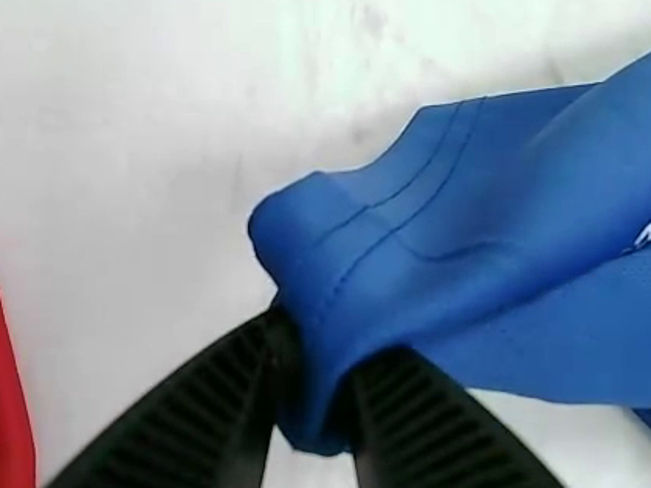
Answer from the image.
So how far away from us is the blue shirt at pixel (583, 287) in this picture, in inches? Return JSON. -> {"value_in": 6}
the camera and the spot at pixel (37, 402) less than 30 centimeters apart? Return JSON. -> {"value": true}
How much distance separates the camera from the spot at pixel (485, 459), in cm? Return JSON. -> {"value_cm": 9}
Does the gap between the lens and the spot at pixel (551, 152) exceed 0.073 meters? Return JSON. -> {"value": true}
